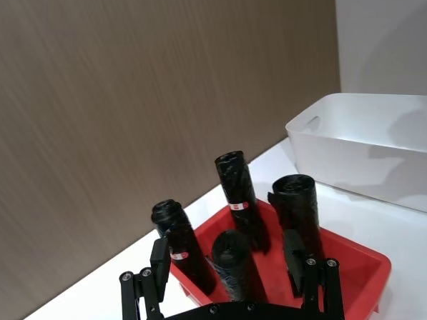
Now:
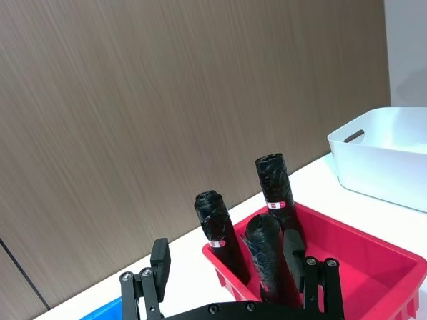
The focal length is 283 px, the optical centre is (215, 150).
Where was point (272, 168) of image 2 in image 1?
[233, 169]
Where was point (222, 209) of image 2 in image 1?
[182, 220]
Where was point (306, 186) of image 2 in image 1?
[266, 176]
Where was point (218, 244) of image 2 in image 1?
[180, 256]
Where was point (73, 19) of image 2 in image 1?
out of view
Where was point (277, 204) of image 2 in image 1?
[240, 205]
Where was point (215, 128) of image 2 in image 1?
[169, 122]
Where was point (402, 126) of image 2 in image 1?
[355, 112]
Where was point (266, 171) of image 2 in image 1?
[227, 172]
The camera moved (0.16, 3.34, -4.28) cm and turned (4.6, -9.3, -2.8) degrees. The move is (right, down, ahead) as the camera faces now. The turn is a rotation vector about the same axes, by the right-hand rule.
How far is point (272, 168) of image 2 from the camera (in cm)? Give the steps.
Same point in image 1: (233, 169)
Lens distortion: small
Corrected for the turn = (233, 169) rotated by (-4.6, 9.3, 2.8) degrees = (279, 195)
Shift in y = 195 - 168 = 27 px
Pixels from centre = 195 - 150 = 45 px
Depth = (focal length * move down - pixels from centre * move ahead) / shift = (283 * 3.34 - 45 * (-4.28)) / 27 = (945.22 - (-192.6)) / 27 = 1137.82 / 27 = 42.1 cm
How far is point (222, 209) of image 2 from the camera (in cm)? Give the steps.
Same point in image 1: (182, 220)
Lens distortion: small
Corrected for the turn = (182, 220) rotated by (-4.6, 9.3, 2.8) degrees = (224, 244)
Shift in y = 244 - 209 = 35 px
Pixels from centre = 244 - 150 = 94 px
Depth = (focal length * move down - pixels from centre * move ahead) / shift = (283 * 3.34 - 94 * (-4.28)) / 35 = (945.22 - (-402.32)) / 35 = 1347.54 / 35 = 38.5 cm
